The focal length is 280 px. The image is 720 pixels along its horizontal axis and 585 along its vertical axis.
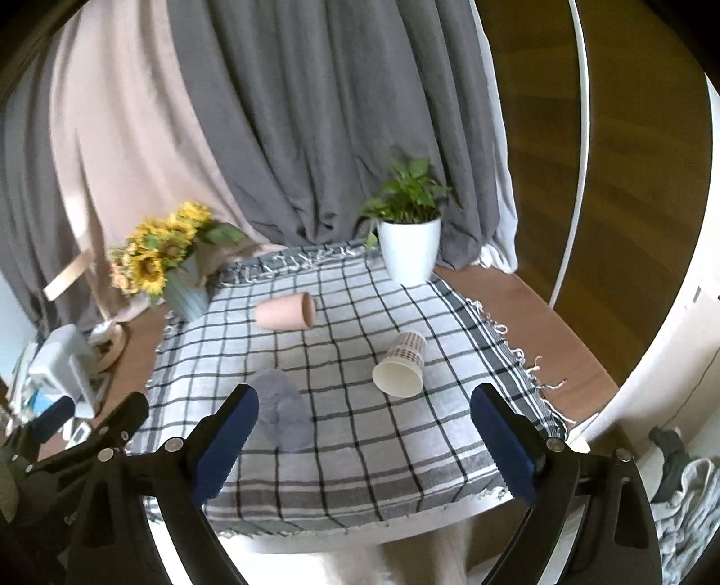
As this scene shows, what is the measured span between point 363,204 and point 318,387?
463 mm

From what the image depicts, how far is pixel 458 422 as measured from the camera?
0.355 m

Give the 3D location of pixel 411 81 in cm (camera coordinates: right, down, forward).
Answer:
(10.1, -47.7, 43.0)

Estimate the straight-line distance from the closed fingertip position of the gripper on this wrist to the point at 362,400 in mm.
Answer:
293

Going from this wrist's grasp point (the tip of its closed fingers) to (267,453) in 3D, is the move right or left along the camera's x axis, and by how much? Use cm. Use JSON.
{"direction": "left", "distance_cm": 13.9}

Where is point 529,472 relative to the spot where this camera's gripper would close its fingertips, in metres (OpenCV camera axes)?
(0.048, 0.012, -0.068)

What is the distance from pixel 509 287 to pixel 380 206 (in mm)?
354

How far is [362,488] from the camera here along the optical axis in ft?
0.975

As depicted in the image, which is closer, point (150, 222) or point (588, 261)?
point (588, 261)

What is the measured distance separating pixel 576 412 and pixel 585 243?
301 mm

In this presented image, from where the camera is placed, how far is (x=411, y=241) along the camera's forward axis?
544mm

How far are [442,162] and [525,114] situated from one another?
0.236m

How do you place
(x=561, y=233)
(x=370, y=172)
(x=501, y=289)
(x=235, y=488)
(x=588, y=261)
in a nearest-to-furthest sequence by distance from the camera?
(x=235, y=488), (x=588, y=261), (x=561, y=233), (x=501, y=289), (x=370, y=172)

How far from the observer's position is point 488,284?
60.7 cm

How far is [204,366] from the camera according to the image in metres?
0.481

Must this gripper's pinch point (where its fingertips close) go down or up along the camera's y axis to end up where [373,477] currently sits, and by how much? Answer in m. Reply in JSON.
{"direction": "down", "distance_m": 0.178}

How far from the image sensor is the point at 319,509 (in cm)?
27.7

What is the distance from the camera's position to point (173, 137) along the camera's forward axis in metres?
0.440

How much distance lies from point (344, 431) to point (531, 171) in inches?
24.26

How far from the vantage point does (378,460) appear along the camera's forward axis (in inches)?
12.86

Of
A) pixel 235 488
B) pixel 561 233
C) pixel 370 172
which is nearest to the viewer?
pixel 235 488

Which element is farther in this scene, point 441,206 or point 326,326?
point 441,206

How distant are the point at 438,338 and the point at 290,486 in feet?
1.138

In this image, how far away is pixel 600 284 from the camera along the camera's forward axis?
365 mm

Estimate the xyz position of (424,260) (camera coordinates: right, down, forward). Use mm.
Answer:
(131, -106, 584)

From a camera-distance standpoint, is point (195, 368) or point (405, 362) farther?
point (195, 368)

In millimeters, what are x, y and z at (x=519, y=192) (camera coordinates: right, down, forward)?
(360, -269, 528)
